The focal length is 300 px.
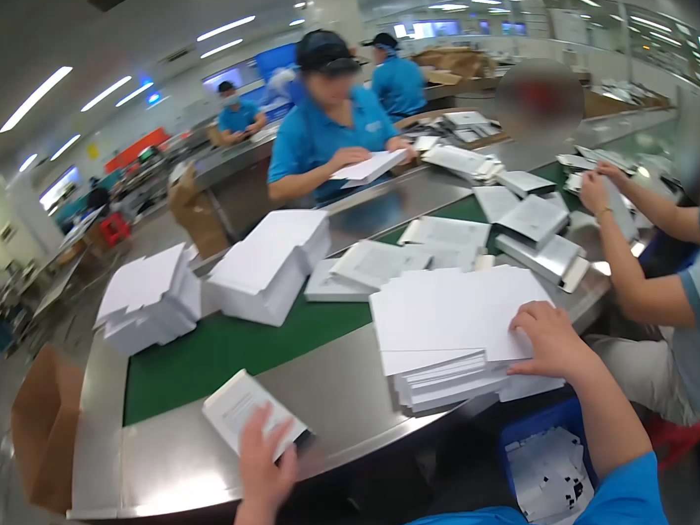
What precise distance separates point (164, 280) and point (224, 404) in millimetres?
321

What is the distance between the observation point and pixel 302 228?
2.432 feet

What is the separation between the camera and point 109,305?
23.73 inches

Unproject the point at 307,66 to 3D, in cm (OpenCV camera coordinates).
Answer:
(-11.3, -59.0, 76.2)

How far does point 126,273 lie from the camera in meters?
0.670

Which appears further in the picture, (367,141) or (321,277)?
(367,141)

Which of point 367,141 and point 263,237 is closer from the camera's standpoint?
point 263,237

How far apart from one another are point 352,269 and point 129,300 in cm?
54.6

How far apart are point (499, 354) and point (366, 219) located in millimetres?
754

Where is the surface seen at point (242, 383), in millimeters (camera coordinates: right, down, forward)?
(-204, 228, 519)

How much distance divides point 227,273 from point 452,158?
2.617 feet

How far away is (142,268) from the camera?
2.152ft

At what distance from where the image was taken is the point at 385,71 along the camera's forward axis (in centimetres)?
174.1

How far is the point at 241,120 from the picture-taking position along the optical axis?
2.377 metres

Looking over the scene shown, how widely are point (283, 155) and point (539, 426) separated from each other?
1313mm

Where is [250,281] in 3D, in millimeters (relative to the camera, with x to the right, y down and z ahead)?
(-216, 40, 637)

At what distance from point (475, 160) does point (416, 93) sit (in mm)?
1224

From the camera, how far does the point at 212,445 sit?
450 millimetres

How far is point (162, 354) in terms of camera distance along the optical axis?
26.17 inches

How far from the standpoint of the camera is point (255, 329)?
0.683m
